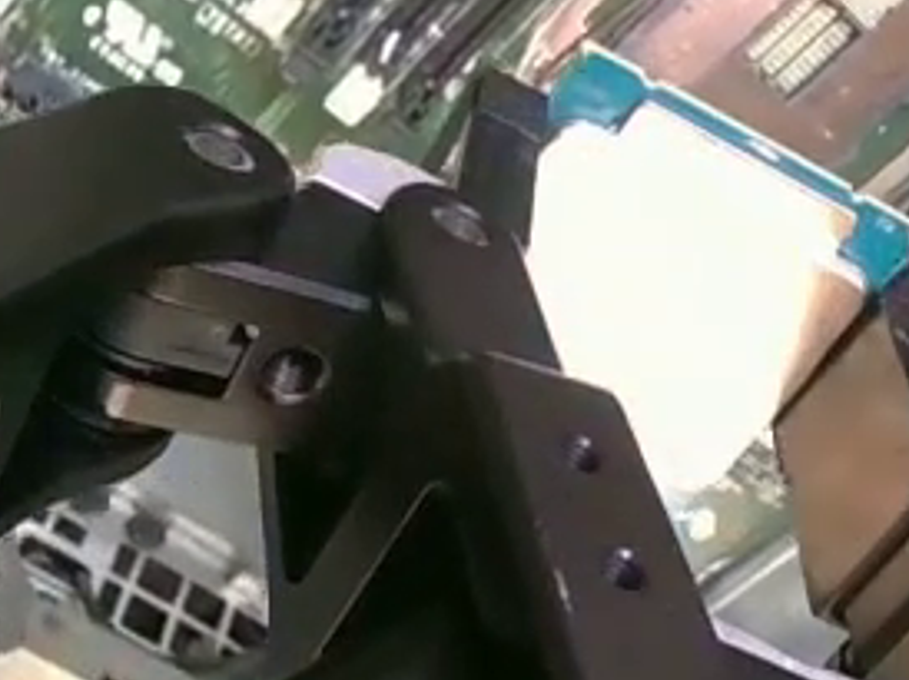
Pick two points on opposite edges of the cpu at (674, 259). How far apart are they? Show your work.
True size ≈ 4.0 cm
Edges: (543, 150), (803, 366)
Size in pixels = sqrt((803 - 543)^2 + (366 - 150)^2) = 338 px
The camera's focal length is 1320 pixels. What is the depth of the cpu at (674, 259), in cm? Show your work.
Depth = focal length * true size / size in pixels = 1320 * 4.0 / 338 = 15.6 cm
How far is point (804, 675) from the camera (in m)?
0.092
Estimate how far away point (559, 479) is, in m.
0.083
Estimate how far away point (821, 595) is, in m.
0.135
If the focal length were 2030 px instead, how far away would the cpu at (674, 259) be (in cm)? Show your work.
Depth = focal length * true size / size in pixels = 2030 * 4.0 / 338 = 24.0 cm
